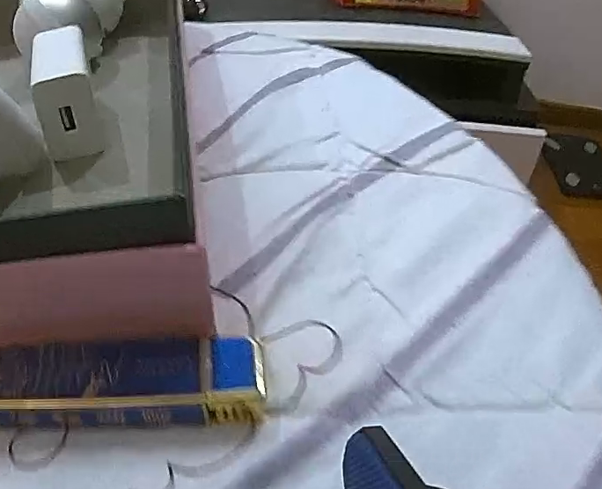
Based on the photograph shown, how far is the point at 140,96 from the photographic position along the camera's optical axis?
0.238 metres

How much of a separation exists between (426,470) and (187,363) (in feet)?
0.228

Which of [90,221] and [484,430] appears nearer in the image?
[90,221]

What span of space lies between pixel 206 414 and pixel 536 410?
0.096 m

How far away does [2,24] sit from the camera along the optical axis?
10.61 inches

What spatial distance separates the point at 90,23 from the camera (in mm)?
238

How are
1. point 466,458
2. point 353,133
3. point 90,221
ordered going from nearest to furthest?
point 90,221 < point 466,458 < point 353,133

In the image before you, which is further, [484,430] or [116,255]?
[484,430]

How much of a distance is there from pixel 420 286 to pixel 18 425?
0.129 metres

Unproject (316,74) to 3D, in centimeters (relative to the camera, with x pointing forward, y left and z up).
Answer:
(25.5, -1.0, 8.2)

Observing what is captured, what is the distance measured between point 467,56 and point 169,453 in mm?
1033

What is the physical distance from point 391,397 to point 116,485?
0.077 m

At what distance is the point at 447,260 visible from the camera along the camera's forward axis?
0.180 metres

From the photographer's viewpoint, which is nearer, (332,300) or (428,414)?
(428,414)

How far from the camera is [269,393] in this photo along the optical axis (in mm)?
145

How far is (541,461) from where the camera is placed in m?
0.134

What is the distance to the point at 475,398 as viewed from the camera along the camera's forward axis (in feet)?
0.480

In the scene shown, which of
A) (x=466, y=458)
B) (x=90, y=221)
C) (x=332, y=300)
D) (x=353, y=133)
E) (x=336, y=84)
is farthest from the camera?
(x=336, y=84)

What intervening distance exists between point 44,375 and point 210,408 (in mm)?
46

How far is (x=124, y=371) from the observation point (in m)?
0.133

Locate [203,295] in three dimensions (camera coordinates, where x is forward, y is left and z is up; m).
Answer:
(0.134, 0.024, -0.013)

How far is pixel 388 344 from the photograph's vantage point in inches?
6.19

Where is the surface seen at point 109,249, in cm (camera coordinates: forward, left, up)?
(11.8, 4.3, -0.1)
